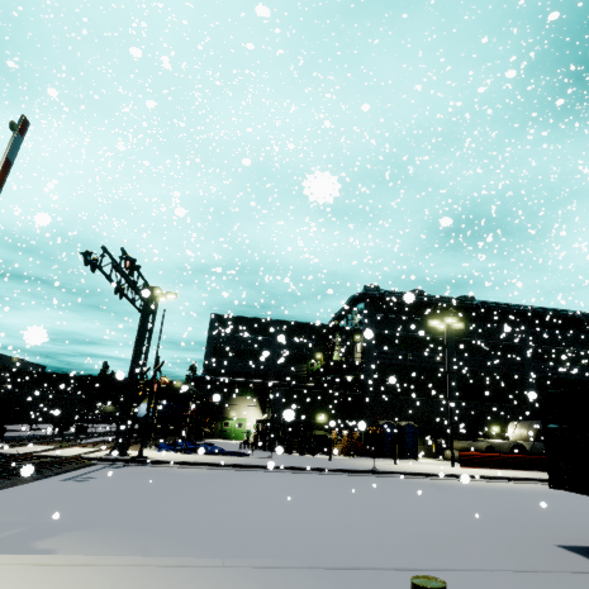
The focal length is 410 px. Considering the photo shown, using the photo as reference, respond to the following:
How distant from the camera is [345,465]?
76.7ft

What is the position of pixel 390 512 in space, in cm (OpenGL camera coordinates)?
(292, -655, -1211)

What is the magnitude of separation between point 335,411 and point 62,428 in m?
33.9

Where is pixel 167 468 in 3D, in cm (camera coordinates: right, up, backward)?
(-598, -839, -2002)

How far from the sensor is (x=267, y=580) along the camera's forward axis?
5646 mm

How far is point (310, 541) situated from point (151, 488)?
7651 millimetres

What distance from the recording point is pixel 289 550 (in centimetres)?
799

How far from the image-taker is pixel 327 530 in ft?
31.7

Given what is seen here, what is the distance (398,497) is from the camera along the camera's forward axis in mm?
14995

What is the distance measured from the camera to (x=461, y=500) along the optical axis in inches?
585

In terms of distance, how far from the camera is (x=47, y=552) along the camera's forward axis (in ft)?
23.8

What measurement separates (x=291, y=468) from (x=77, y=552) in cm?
1497

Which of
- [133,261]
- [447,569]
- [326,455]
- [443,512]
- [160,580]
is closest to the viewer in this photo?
[160,580]

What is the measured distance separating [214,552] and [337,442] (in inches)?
1133

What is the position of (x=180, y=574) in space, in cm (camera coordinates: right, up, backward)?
(-153, -385, -575)

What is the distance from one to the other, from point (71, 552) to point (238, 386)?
4416cm

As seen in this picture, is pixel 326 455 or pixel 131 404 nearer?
pixel 131 404

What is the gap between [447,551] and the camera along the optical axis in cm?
835

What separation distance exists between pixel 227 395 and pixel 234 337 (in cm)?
724

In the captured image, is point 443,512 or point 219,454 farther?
point 219,454

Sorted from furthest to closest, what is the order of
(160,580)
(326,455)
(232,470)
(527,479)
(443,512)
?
(326,455) > (527,479) > (232,470) > (443,512) > (160,580)

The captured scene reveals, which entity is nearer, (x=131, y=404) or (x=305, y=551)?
(x=305, y=551)

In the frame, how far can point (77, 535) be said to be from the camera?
837 cm
